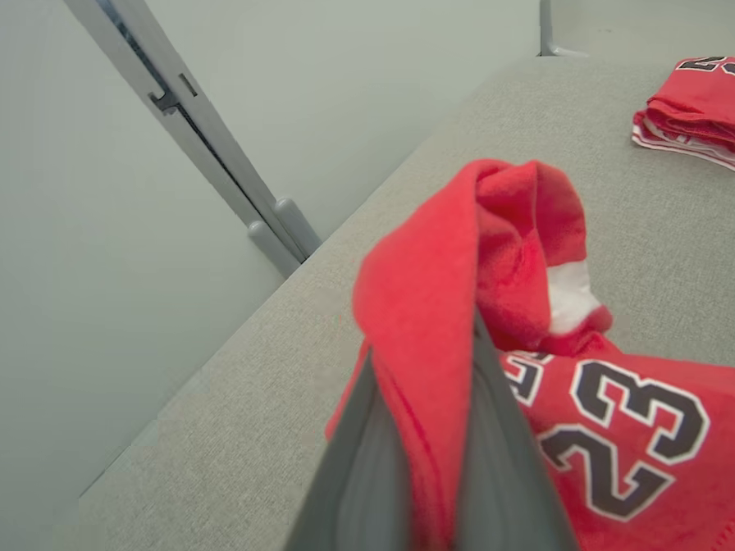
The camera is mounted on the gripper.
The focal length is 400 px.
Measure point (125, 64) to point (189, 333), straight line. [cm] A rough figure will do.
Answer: 44 centimeters
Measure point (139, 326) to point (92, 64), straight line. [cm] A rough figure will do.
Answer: 39 centimeters
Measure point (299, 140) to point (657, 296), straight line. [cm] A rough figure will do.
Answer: 65 centimeters
